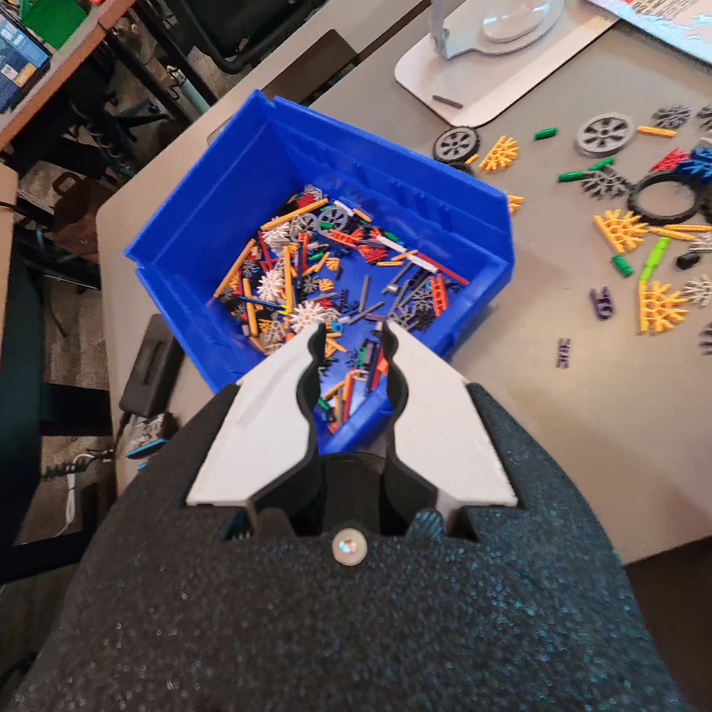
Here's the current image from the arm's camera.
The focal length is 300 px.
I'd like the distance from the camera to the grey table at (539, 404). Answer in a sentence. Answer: The grey table at (539, 404) appears at a camera distance of 223 millimeters.
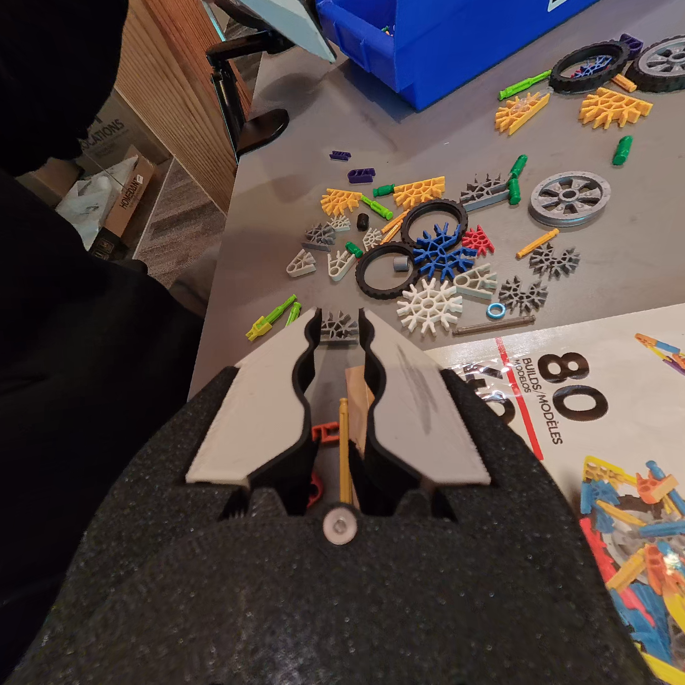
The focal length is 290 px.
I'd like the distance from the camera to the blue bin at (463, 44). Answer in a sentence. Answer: The blue bin at (463, 44) appears at a camera distance of 227 millimeters.
